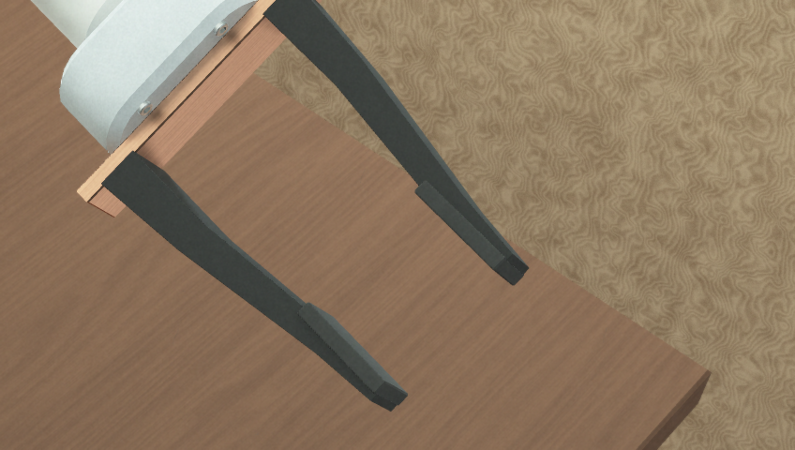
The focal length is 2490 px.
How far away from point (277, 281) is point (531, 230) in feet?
3.136

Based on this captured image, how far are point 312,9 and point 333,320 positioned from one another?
0.095m

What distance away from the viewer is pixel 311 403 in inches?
46.97

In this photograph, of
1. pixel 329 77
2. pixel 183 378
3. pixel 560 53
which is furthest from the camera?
pixel 560 53

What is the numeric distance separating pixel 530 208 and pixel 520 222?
0.056 ft

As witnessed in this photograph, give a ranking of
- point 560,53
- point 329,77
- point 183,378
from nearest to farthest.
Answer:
1. point 329,77
2. point 183,378
3. point 560,53

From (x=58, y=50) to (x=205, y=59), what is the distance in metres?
0.569

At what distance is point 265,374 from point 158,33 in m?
0.453

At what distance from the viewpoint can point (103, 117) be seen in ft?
2.524

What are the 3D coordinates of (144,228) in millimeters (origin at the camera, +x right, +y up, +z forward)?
(-127, -2, 1250)

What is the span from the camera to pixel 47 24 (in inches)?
52.66

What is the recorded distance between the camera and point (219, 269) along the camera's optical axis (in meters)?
0.754

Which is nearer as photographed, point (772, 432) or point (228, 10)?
point (228, 10)

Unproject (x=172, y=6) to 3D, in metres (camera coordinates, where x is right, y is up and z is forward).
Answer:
(-0.069, 0.067, 0.767)

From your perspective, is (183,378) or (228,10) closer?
(228,10)

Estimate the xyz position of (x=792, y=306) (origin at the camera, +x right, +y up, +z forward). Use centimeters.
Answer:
(25.4, -5.2, 159.8)

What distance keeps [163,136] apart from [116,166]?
18 millimetres

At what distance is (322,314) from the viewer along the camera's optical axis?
0.744 m

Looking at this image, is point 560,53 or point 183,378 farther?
point 560,53

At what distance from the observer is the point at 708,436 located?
1.711m

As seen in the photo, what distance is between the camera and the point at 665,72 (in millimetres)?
1557

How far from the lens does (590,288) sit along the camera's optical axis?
5.585 ft

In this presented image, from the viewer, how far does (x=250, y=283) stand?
2.460 ft
